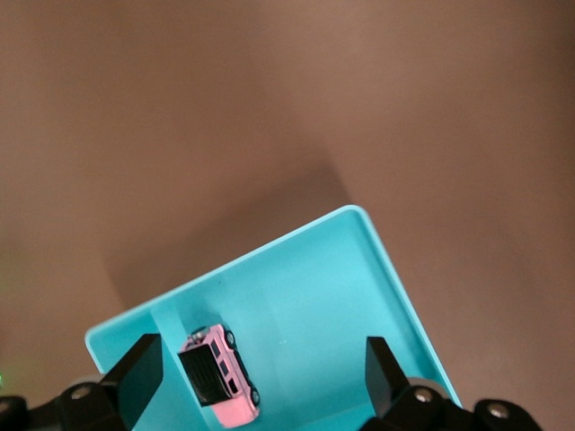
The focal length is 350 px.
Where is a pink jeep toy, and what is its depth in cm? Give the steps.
Position in the image: (210, 358)
Edges: (194, 388), (244, 367)
Apparent size = sqrt((244 - 194)^2 + (388 - 367)^2) = 54 px
Real size: about 6.2 cm
Depth = focal length * real size / apparent size = 350 * 6.2 / 54 = 40.2 cm
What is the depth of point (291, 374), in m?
0.425
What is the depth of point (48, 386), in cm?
49.2
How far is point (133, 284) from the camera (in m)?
0.453
